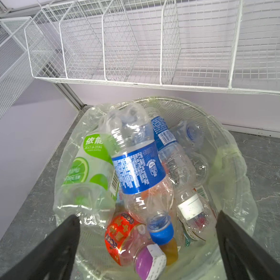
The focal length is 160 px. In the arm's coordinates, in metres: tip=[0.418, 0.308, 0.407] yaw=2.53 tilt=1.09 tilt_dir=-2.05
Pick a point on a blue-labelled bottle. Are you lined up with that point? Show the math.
Blue-labelled bottle: at (137, 168)
Spot straight below the gripper: (171, 236)
Error right in the picture ≈ -0.027 m
Error up in the picture ≈ 0.062 m
Picture right, in the arm's axes = (cos(yaw), sin(yaw)) = (cos(2.53), sin(2.53)) = (-0.819, 0.574)
Picture up, in the arm's axes = (-sin(yaw), cos(yaw)) = (-0.574, -0.819)
Move = error right × picture right + error up × picture up = -0.027 × (-0.819, 0.574) + 0.062 × (-0.574, -0.819) = (-0.013, -0.066) m
Goal = tip + move = (0.418, 0.308) + (-0.013, -0.066) = (0.405, 0.242) m
Distance to move = √((-0.013)² + (-0.066)²) = 0.067 m
Lined up (within 0.02 m)? 0.067 ≥ 0.02, so no
